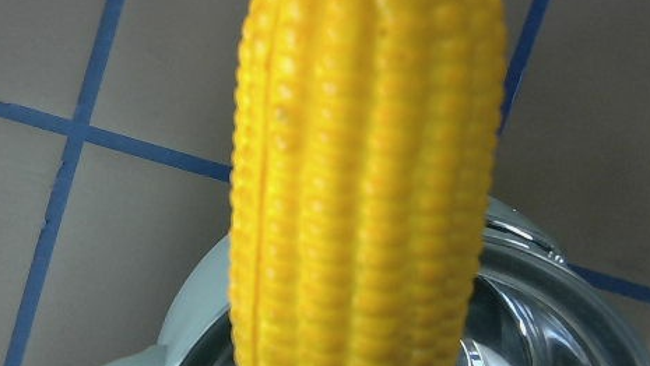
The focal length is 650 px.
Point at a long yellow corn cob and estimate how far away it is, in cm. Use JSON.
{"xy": [371, 73], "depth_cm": 10.3}
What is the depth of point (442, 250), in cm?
11.4
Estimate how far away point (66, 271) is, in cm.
39.2
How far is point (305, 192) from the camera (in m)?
0.111
